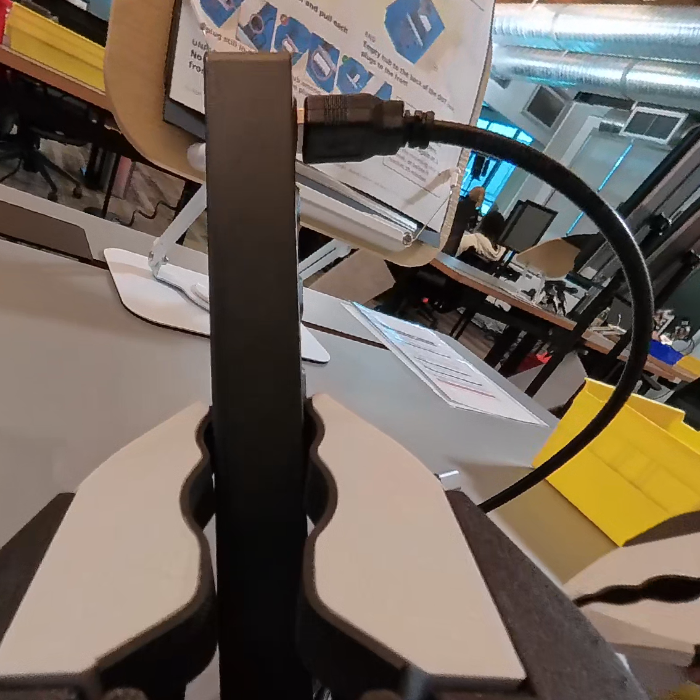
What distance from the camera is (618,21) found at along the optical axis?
5861 millimetres

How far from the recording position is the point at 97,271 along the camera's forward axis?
1.474ft

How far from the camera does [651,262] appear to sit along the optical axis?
1.458 metres

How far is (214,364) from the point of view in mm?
110

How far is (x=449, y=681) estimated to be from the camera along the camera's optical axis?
2.35 inches

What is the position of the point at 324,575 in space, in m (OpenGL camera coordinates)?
(-0.004, -0.035, -0.072)

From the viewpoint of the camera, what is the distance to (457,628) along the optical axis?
67 millimetres

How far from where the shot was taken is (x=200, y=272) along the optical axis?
0.587 metres

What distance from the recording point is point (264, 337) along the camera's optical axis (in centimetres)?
11.4

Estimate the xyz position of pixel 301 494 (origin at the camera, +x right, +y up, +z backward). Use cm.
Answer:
(-1.2, -3.3, -10.8)

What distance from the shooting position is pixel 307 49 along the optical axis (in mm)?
409
